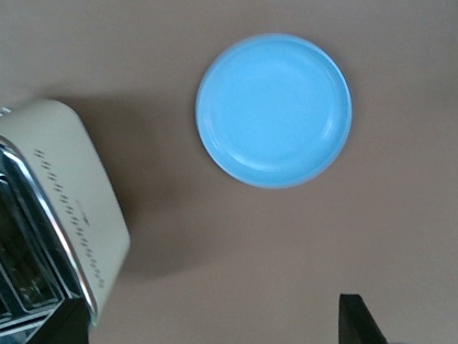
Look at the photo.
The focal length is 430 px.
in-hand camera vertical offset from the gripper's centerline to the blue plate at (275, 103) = 8 cm up.
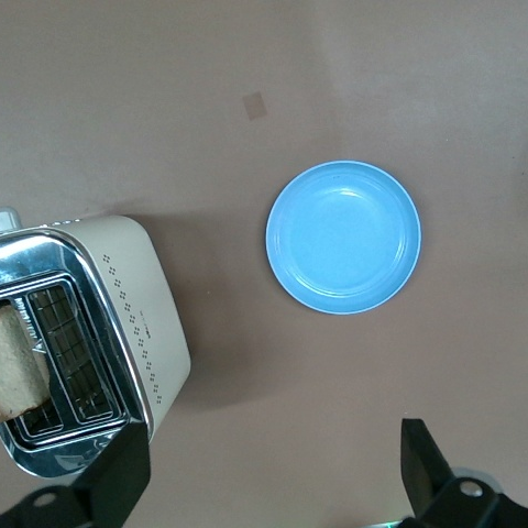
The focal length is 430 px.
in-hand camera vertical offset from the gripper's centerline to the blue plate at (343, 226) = 8 cm up.
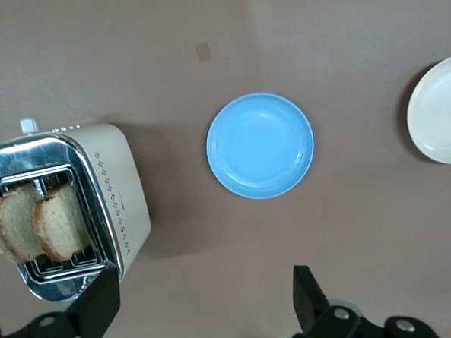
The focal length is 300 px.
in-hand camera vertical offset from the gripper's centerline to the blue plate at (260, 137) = 7 cm up.
